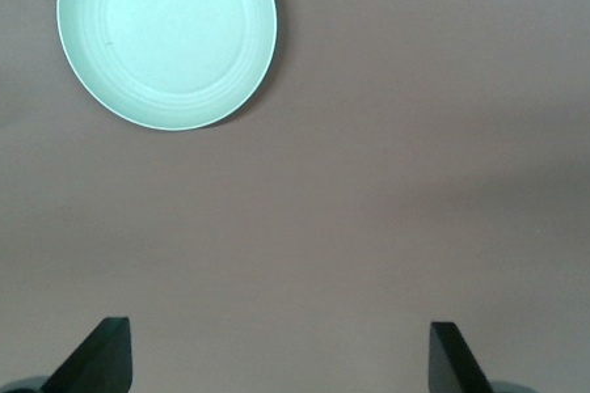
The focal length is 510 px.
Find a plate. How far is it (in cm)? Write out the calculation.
Pixel: (167, 7)
Edges: (57, 17), (275, 17)
Size in pixels = 275 - 57 = 218 px
Physical size: about 22.5 cm
Depth = focal length * physical size / size in pixels = 510 * 22.5 / 218 = 52.6 cm
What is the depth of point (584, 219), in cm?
58.4
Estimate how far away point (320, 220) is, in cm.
59.0
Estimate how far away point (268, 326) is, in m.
0.62
